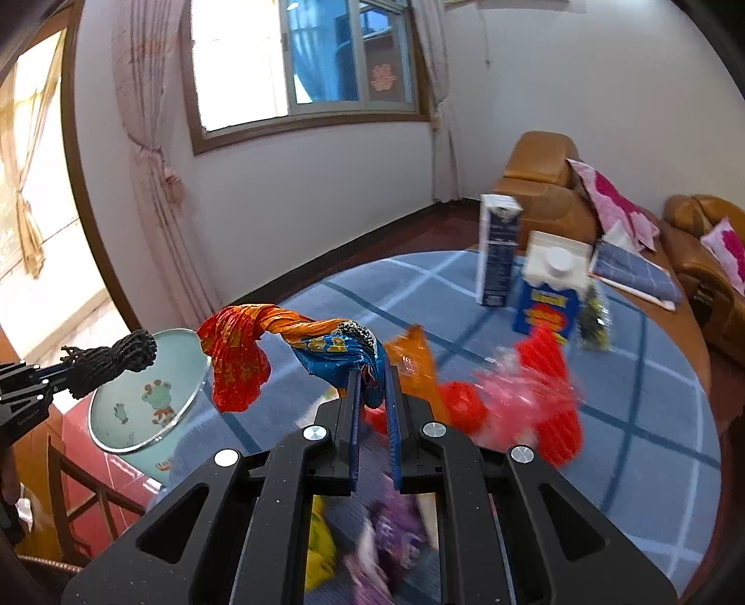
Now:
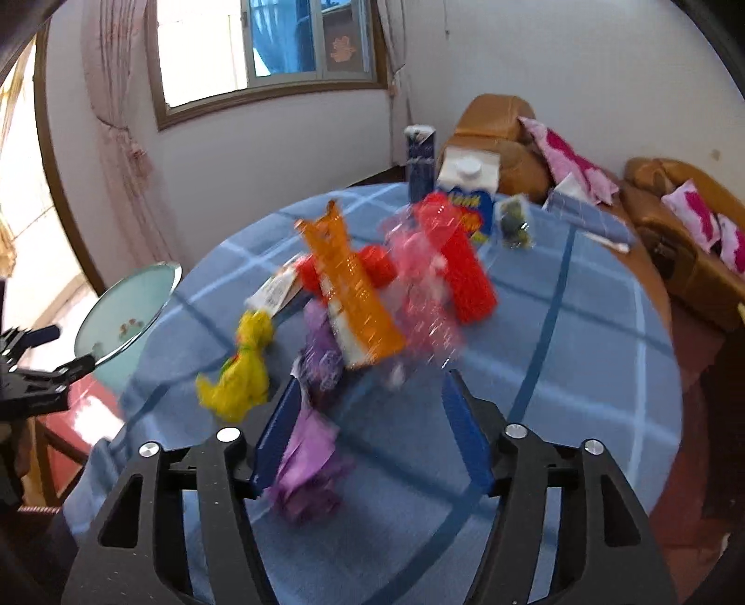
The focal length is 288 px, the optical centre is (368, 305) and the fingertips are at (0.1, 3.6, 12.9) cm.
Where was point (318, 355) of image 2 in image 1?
[399, 538]
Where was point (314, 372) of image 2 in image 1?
[395, 554]
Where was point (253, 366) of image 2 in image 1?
[320, 534]
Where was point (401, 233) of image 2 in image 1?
[498, 378]
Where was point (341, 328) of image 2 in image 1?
[428, 509]
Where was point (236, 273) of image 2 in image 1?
[282, 372]
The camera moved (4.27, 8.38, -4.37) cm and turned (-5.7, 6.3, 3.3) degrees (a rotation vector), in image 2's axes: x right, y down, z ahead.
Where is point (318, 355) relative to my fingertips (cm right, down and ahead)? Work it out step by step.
In image 1: (399, 538)
Lens distortion: too large to triangulate
Depth ≈ 17.8 cm
Right of the camera = (x - centre x) × depth / focal length = (318 - 368) × 17.8 / 288 = -3.1 cm
Down from the camera = (y - centre y) × depth / focal length = (355 - 305) × 17.8 / 288 = 3.1 cm
Offset = (right, down, depth) - fingertips = (-3.1, 3.1, 17.8) - (0.1, 3.6, 12.9) = (-3.2, -0.5, 4.9) cm
Would closing now pinch that exact spot? no
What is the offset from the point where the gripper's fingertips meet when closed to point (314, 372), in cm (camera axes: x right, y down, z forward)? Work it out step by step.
In image 1: (395, 554)
Lens distortion: too large to triangulate
Depth ≈ 17.4 cm
Right of the camera ≈ -3.3 cm
Down from the camera ≈ 4.2 cm
Offset = (right, down, depth) - fingertips = (-3.3, 4.2, 17.4) - (0.1, 3.6, 12.9) = (-3.4, 0.6, 4.5) cm
Would closing now pinch that exact spot? no
